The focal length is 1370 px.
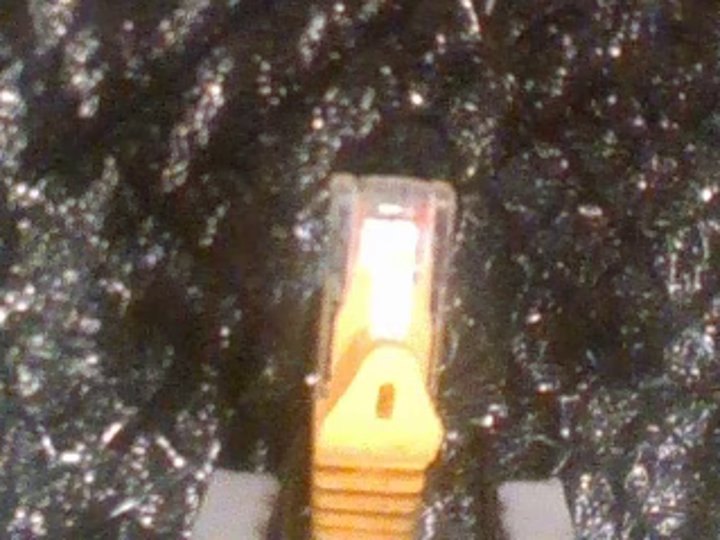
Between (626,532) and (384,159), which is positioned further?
(626,532)

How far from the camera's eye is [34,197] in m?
0.144

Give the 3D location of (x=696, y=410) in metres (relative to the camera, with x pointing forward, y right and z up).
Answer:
(0.161, 0.039, -0.016)

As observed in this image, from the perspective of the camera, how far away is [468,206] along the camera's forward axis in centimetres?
14.8

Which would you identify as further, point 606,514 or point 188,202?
point 606,514

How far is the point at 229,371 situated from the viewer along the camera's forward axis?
15.4cm

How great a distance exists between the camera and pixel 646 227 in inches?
5.93

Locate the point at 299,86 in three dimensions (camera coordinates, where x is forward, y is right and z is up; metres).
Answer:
(0.141, -0.006, 0.019)

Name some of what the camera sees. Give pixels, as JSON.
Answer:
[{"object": "cable", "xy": [371, 421]}]

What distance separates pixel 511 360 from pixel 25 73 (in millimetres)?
62

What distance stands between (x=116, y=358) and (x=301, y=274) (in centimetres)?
2.2

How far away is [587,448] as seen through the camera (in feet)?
0.532

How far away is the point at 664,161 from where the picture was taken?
0.484 ft

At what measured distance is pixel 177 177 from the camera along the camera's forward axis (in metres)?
0.144

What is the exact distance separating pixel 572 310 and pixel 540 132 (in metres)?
0.022

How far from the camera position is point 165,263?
148 mm
